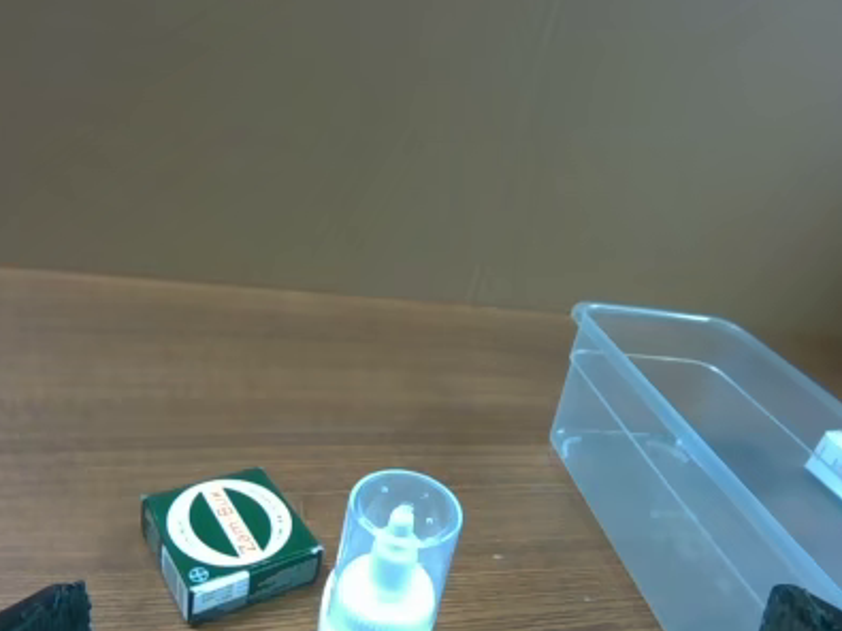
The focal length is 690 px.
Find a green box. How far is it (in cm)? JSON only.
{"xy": [237, 551], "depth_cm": 30.8}
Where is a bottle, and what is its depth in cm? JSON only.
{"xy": [401, 523], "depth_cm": 17.7}
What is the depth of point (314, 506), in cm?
38.0
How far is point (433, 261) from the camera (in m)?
0.640
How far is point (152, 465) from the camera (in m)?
0.382
